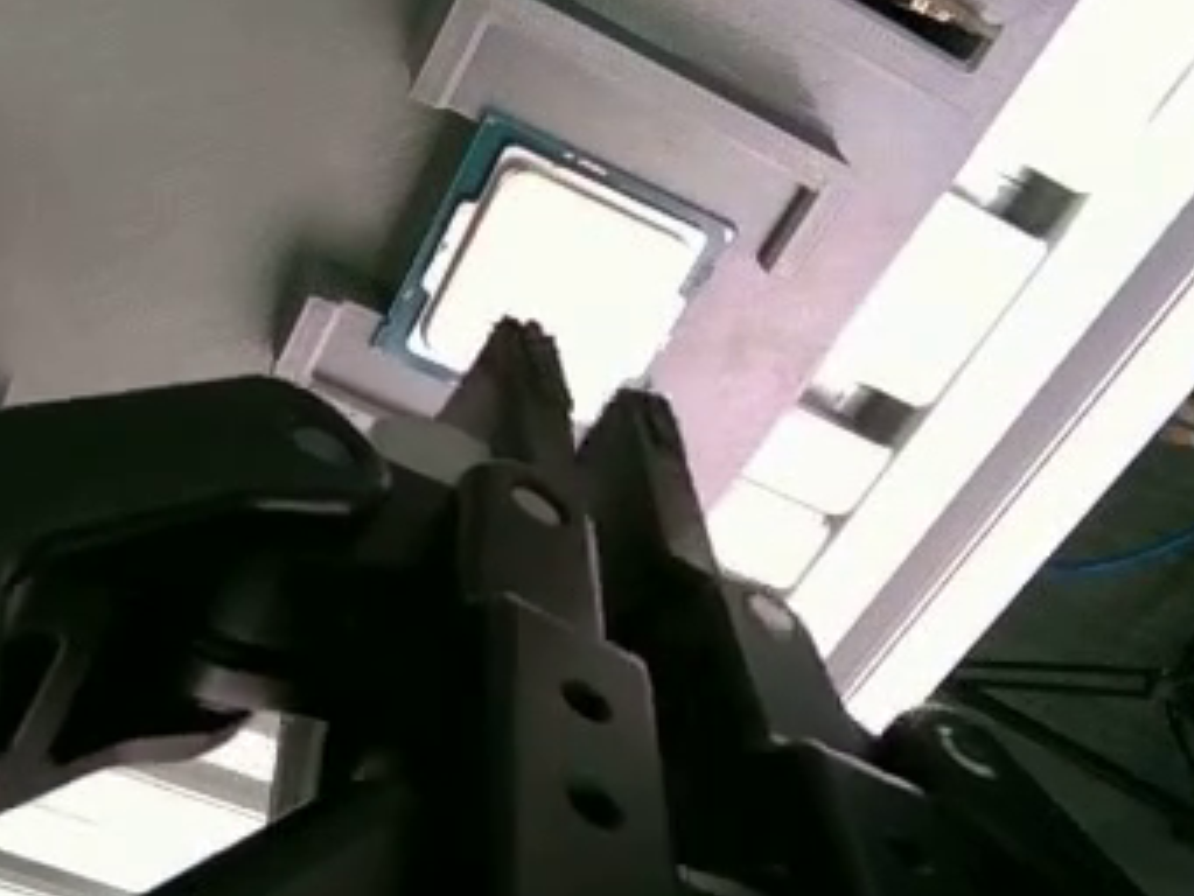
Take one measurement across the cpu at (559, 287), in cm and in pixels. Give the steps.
Actual span: about 3.6 cm
Edges: (432, 223), (663, 339)
Span in the image = sqrt((663 - 432)^2 + (339 - 223)^2) = 258 px
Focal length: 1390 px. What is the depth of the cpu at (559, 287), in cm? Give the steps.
Distance from the camera = focal length * actual span / span in the image = 1390 * 3.6 / 258 = 19.4 cm
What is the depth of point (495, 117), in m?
0.177
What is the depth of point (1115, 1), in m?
0.188
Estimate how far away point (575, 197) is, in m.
0.181
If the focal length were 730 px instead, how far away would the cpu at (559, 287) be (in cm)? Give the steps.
Distance from the camera = focal length * actual span / span in the image = 730 * 3.6 / 258 = 10.2 cm
